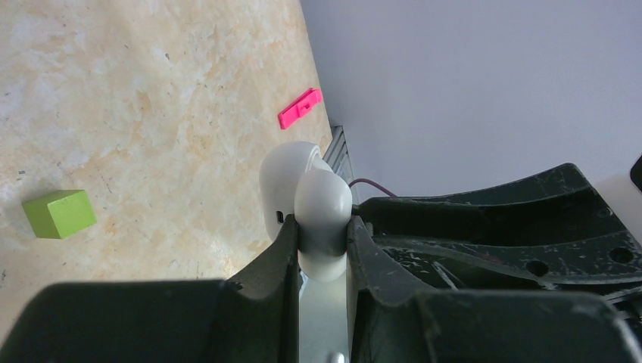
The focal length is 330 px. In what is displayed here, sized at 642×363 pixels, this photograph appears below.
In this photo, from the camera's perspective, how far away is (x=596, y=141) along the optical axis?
666 millimetres

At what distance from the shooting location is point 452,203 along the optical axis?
0.592 feet

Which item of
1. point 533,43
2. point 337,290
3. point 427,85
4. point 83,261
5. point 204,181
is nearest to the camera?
point 83,261

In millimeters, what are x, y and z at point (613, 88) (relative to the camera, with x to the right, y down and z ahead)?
(534, -172, 601)

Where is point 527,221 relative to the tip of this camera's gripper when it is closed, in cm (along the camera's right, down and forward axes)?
(11.4, 0.4, 3.4)

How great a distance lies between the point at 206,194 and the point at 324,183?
0.279 metres

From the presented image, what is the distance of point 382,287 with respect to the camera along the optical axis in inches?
2.95

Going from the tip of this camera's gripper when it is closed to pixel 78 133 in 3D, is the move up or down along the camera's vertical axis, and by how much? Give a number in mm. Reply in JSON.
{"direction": "up", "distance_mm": 55}

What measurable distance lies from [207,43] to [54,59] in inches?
6.81

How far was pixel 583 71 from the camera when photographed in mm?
598

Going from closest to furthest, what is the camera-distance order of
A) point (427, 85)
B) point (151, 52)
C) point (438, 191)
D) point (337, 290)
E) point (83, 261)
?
1. point (83, 261)
2. point (151, 52)
3. point (427, 85)
4. point (337, 290)
5. point (438, 191)

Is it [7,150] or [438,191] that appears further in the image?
[438,191]

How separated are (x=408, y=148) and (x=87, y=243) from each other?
684 mm

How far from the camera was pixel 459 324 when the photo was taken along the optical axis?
0.036 m

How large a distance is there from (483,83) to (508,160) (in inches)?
7.88

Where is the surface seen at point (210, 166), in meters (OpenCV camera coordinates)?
(-0.133, -0.017, 0.377)

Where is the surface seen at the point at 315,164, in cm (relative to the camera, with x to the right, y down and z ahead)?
(-0.5, -0.7, 14.3)

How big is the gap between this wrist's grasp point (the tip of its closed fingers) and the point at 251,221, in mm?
324

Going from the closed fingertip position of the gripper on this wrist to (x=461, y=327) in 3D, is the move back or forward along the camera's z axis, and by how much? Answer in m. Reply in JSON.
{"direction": "back", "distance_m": 0.113}

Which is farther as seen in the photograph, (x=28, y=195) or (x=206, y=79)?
(x=206, y=79)

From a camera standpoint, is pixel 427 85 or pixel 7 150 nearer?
pixel 7 150

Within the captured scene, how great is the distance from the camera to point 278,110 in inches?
20.85

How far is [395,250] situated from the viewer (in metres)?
0.157

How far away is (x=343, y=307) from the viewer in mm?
817

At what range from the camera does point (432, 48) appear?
25.39 inches

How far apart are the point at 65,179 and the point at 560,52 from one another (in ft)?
2.453

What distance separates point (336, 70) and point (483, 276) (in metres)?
0.638
